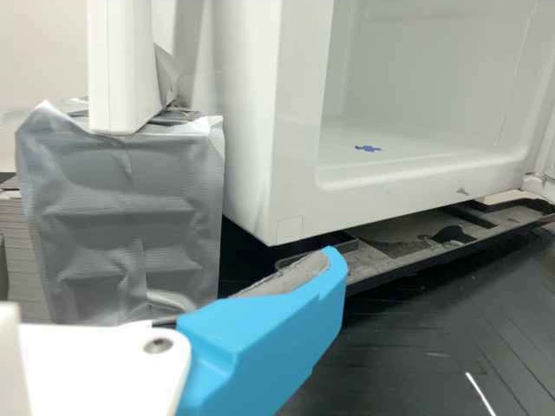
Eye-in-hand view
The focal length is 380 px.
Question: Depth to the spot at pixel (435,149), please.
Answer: 0.378 m

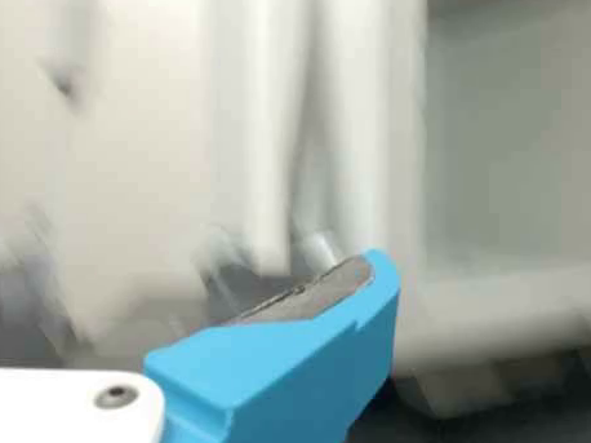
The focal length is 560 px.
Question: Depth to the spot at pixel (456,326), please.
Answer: 0.414 m

